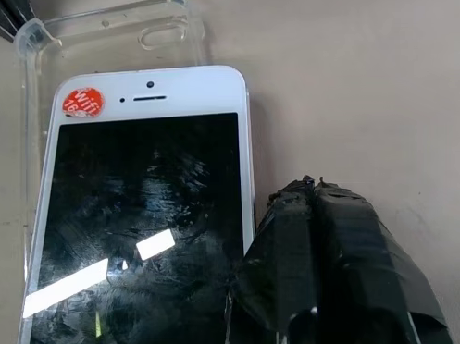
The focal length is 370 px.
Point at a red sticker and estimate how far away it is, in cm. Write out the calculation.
Position in the image: (84, 102)
Edge pixels: (63, 102), (103, 102)
Span in the image = 103 - 63 = 40 px
Actual span ~ 1.3 cm
Depth = focal length * actual span / span in the image = 370 * 1.3 / 40 = 12.0 cm
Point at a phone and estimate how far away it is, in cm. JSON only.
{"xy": [143, 228], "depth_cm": 9.9}
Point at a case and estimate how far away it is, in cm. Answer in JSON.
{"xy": [152, 34], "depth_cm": 13.5}
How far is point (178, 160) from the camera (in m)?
0.105
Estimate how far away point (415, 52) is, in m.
0.125
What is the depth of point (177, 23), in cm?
13.5
